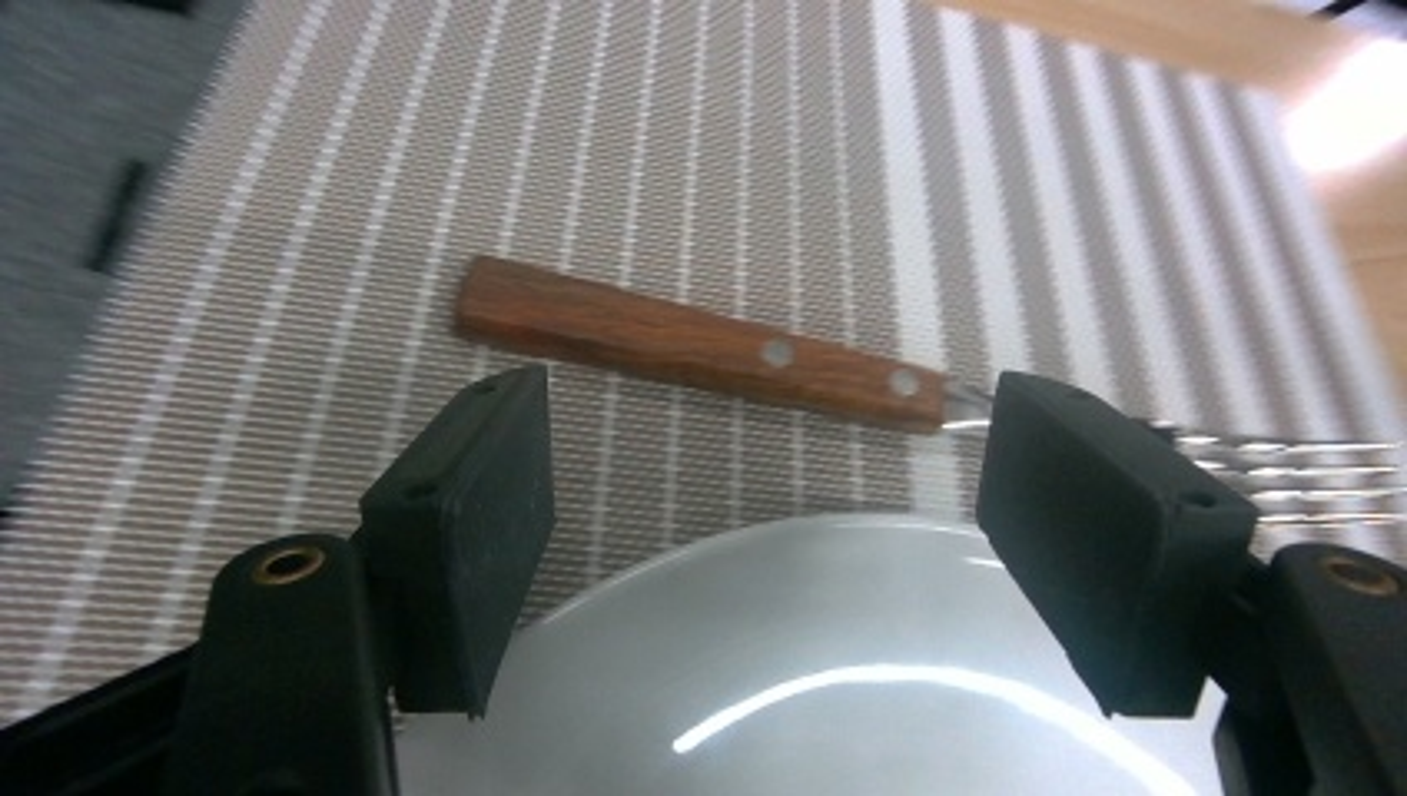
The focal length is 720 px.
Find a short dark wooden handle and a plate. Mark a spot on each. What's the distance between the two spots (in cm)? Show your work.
Short dark wooden handle: at (555, 316), depth ~ 13.5 cm
Plate: at (824, 655), depth ~ 12.2 cm
Gap across the image ~ 7.6 cm
Depth gap = 13.5 - 12.2 = 1.3 cm
Distance = sqrt(gap across the image**2 + depth gap**2) = sqrt(7.6**2 + 1.3**2) = 7.7 cm
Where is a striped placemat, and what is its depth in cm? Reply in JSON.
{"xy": [930, 187], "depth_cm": 18.7}
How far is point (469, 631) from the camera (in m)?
0.07
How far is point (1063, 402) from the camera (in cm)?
9.0
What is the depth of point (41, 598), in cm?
10.7
